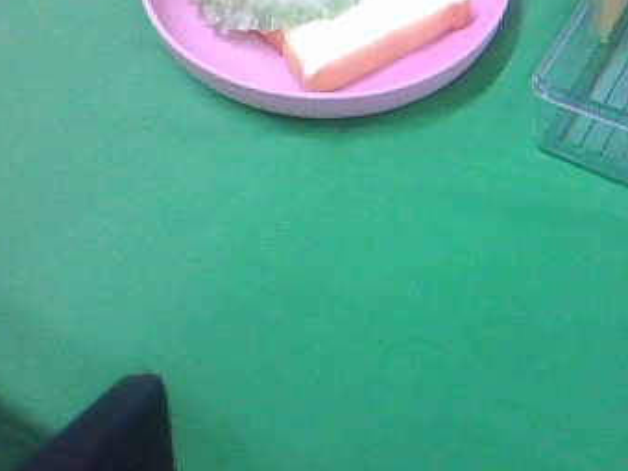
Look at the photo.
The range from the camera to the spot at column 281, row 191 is 45.1 cm.
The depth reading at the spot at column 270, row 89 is 45.2 cm.
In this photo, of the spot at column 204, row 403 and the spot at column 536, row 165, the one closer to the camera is the spot at column 204, row 403.
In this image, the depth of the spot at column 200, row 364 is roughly 39.9 cm.
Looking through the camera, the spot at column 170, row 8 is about 51.2 cm away.
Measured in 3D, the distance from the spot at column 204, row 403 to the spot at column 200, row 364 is 1.8 cm.
